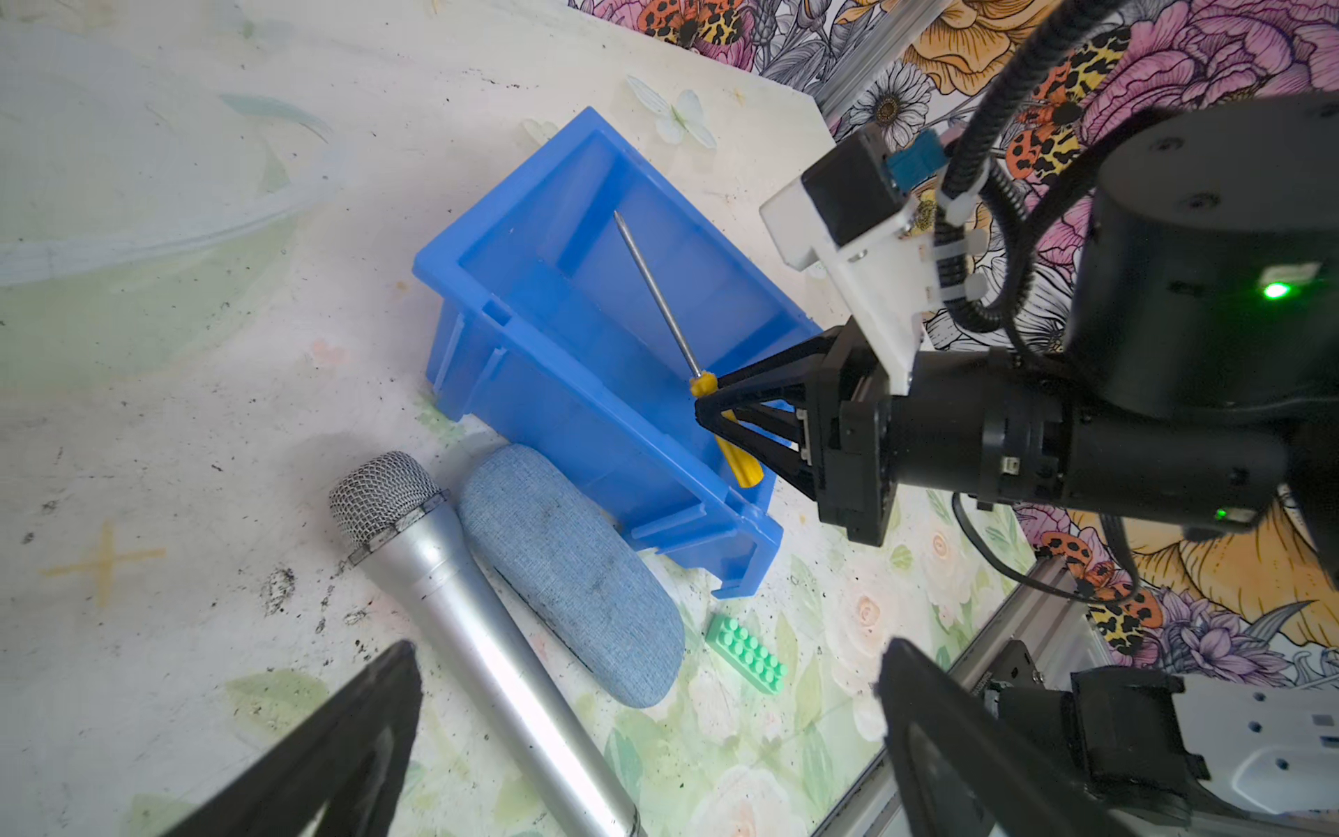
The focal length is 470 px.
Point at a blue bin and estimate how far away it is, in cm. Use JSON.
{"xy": [555, 353], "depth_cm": 20.7}
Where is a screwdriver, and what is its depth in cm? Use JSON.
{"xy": [746, 466], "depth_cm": 27.6}
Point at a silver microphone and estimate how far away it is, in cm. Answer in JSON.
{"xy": [392, 513], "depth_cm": 20.9}
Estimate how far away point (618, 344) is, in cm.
36.7
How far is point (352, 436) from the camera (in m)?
0.252
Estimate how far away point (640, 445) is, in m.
0.218
